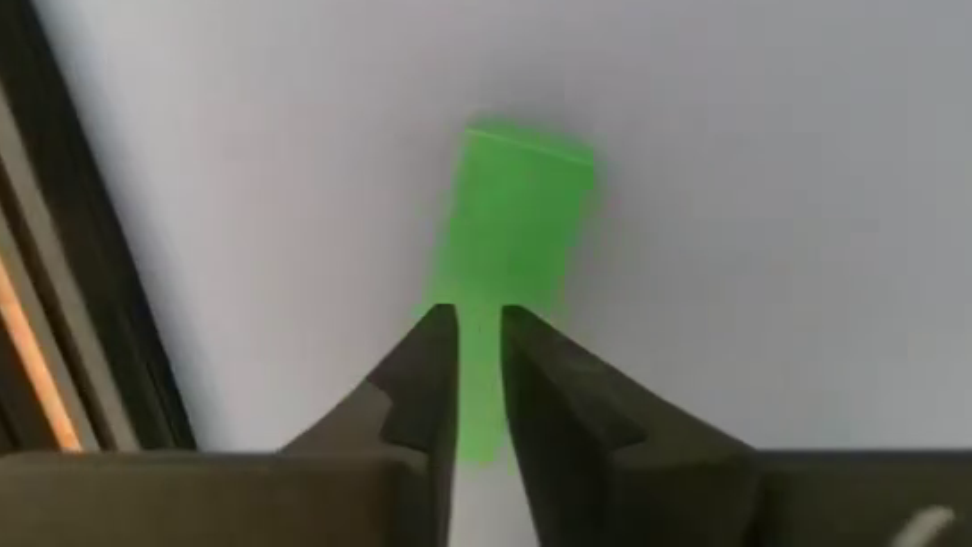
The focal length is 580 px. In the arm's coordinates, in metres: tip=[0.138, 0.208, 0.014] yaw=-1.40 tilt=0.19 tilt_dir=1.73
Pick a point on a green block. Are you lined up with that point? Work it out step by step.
Green block: pixel (526, 172)
Going straight down, the gripper lands at: (491, 282)
Error right in the image ≈ 0.007 m
Error up in the image ≈ 0.026 m
Image right, in the arm's axes = (cos(yaw), sin(yaw)) = (cos(-1.40), sin(-1.40)) = (0.170, -0.985)
Image up, in the arm's axes = (-sin(yaw), cos(yaw)) = (0.985, 0.170)
Move = error right × image right + error up × image up = 0.007 × (0.170, -0.985) + 0.026 × (0.985, 0.170) = (0.027, -0.002) m
New position = tip + move = (0.138, 0.208) + (0.027, -0.002) = (0.165, 0.206) m
Length of the move = √(0.027² + (-0.002)²) = 0.027 m
Lined up (within 0.02 m)? 0.027 ≥ 0.02, so no
